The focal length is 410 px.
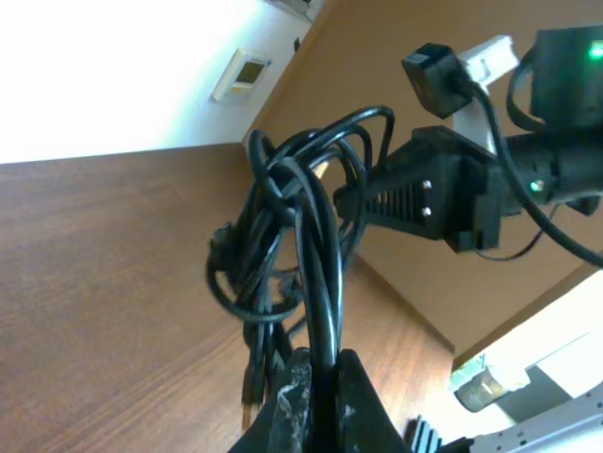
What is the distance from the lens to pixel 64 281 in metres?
0.546

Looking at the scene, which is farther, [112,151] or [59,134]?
[112,151]

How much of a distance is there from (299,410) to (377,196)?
0.231 meters

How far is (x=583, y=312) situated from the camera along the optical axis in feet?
7.405

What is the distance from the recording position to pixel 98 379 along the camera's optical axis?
1.569 feet

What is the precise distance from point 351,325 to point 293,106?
59.1 cm

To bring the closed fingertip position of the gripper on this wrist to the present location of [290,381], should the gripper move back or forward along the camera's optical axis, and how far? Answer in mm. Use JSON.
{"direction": "back", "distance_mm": 20}

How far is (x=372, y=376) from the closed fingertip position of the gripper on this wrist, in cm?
71.6

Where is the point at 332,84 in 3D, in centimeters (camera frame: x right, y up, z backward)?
(7.9, 35.4, -101.9)

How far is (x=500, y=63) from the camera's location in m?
0.244

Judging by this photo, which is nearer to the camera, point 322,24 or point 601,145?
point 601,145

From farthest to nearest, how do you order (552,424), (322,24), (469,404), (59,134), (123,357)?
(469,404) > (322,24) > (59,134) > (123,357) > (552,424)

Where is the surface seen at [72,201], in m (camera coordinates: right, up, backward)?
(-0.350, 0.038, -0.651)

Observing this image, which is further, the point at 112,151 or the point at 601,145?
the point at 112,151

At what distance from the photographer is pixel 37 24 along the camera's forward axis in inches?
20.42

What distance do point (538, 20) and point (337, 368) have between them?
94.2cm

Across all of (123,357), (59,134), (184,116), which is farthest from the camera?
(184,116)

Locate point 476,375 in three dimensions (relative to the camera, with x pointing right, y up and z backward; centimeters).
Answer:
(103.7, -88.1, -232.6)

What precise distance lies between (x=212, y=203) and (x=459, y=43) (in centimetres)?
63.0

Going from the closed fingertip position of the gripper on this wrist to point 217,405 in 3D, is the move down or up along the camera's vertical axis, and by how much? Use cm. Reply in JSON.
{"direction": "down", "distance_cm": 19.8}

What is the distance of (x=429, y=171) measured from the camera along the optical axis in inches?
10.50

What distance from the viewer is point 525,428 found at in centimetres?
44.2

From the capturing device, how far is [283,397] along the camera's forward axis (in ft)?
0.229

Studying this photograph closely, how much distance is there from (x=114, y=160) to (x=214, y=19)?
31.5 centimetres

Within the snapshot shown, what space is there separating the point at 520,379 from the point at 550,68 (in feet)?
8.356

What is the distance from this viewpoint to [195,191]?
2.832ft

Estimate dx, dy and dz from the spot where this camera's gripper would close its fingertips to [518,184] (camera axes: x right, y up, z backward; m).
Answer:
(0.132, 0.061, -0.154)
